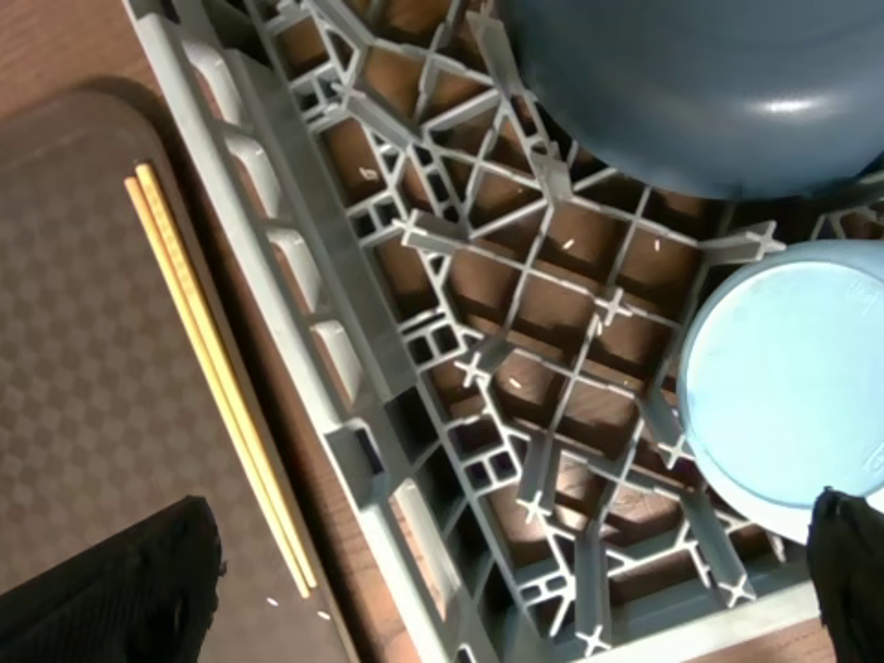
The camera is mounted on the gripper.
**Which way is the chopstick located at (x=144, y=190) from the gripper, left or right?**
left

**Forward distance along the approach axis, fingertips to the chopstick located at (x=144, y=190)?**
24.0 cm

